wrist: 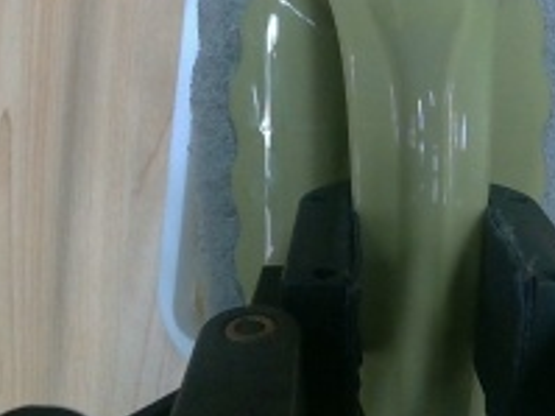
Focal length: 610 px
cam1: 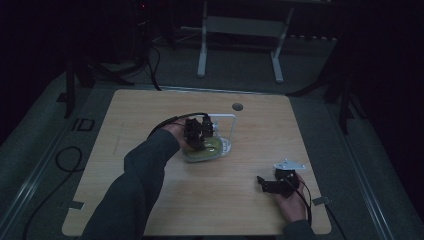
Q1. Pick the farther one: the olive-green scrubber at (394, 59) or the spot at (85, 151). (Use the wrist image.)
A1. spot at (85, 151)

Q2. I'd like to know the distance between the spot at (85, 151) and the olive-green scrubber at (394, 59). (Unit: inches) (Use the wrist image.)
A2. 7.0

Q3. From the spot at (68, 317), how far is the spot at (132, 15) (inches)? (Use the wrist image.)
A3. 4.6

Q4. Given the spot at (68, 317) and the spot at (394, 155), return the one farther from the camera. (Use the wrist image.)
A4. spot at (68, 317)

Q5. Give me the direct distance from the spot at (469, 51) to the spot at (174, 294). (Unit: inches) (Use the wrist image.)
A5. 6.7

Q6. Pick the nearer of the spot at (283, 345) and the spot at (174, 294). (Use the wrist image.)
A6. spot at (283, 345)

